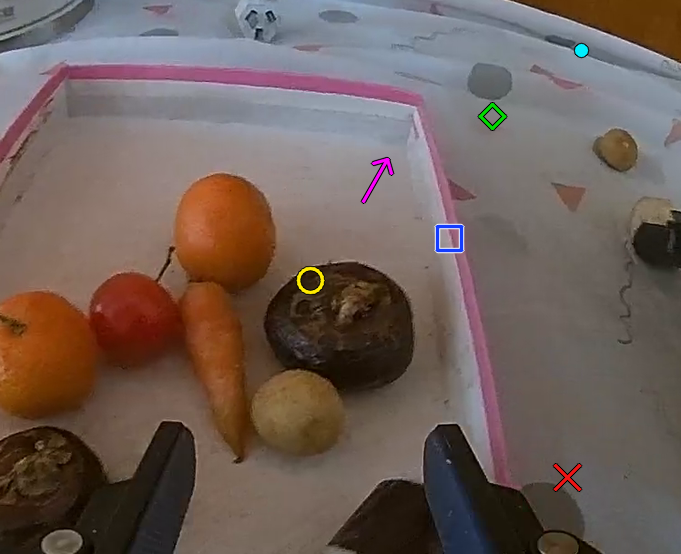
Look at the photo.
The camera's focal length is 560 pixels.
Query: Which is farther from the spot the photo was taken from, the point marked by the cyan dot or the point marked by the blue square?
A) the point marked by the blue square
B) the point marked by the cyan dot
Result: B
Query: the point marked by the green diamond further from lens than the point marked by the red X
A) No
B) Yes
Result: B
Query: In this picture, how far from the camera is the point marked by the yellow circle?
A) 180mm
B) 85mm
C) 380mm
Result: A
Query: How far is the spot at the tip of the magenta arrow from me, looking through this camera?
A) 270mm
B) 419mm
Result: A
